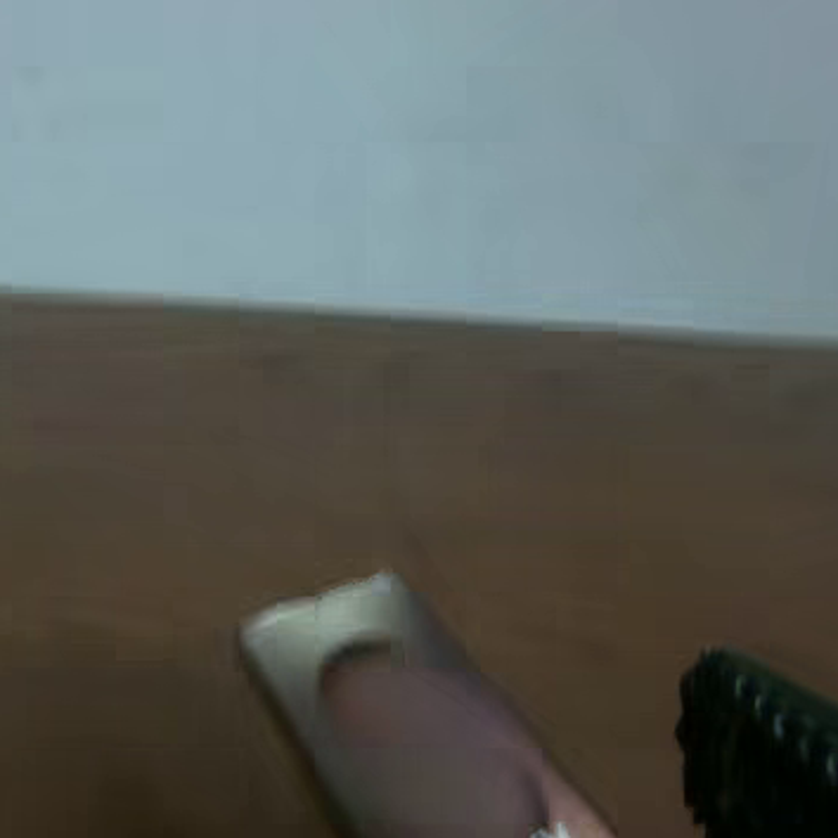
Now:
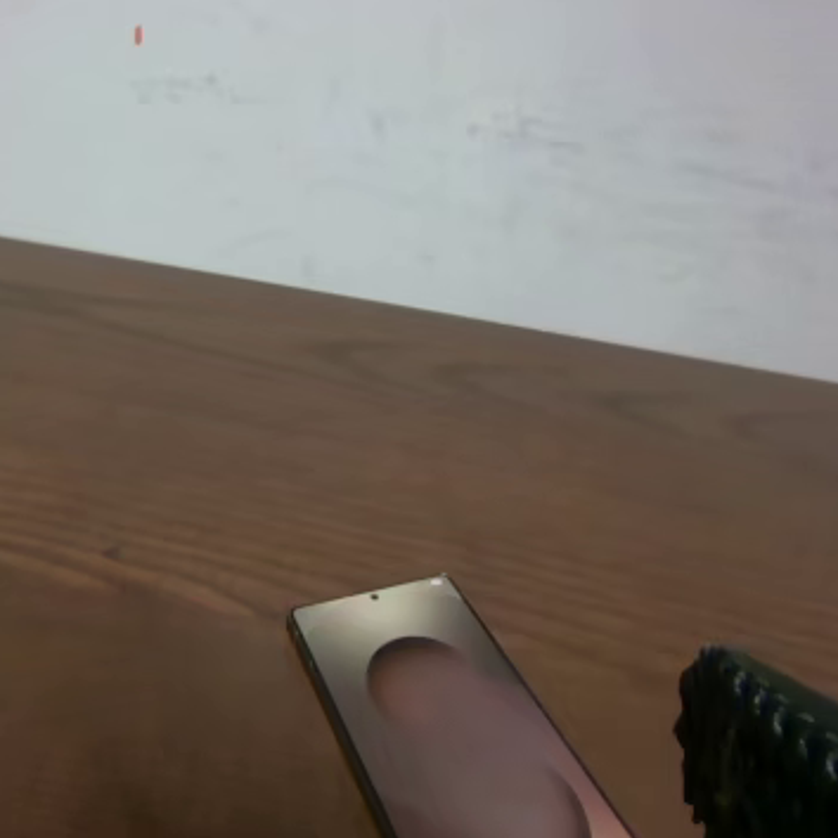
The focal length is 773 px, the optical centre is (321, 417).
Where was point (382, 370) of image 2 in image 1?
[318, 374]
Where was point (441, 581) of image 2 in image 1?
[388, 577]
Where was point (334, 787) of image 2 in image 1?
[292, 800]
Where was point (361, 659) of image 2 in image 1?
[310, 665]
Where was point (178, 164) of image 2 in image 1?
[94, 190]
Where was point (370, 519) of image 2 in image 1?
[314, 524]
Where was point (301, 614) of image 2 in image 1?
[246, 626]
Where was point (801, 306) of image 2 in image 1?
[723, 267]
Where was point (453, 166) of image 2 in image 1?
[368, 165]
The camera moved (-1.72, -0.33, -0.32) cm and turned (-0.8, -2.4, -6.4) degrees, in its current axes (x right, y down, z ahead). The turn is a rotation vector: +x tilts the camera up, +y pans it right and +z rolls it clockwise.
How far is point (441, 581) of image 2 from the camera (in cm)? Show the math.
Match in image 1: (388, 577)
Lens distortion: small
Without the rotation = (388, 577) rotated by (0.8, 2.4, 6.4) degrees = (403, 575)
Disparity in x = 403 - 441 = -38 px
Pixels from centre = 403 - 321 = 82 px
Depth = (focal length × move right - pixels from centre × move ahead) / disparity = (773 × (-1.72) - 82 × (-0.32)) / (-38) = (-1329.56 - (-26.24)) / (-38) = -1303.32 / (-38) = 34.3 cm
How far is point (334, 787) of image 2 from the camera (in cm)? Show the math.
Match in image 1: (292, 800)
Lens distortion: small
Without the rotation = (292, 800) rotated by (0.8, 2.4, 6.4) degrees = (283, 782)
Disparity in x = 283 - 334 = -51 px
Pixels from centre = 283 - 321 = -38 px
Depth = (focal length × move right - pixels from centre × move ahead) / disparity = (773 × (-1.72) - (-38) × (-0.32)) / (-51) = (-1329.56 - 12.16) / (-51) = -1341.72 / (-51) = 26.3 cm
